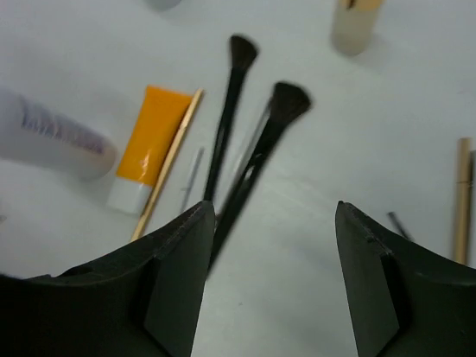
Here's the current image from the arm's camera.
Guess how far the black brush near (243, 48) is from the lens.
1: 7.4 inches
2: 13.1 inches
2

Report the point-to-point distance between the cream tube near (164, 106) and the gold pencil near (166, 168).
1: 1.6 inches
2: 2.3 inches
2

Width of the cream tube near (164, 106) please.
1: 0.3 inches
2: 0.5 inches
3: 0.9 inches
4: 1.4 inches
4

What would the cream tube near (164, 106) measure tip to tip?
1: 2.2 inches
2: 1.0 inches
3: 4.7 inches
3

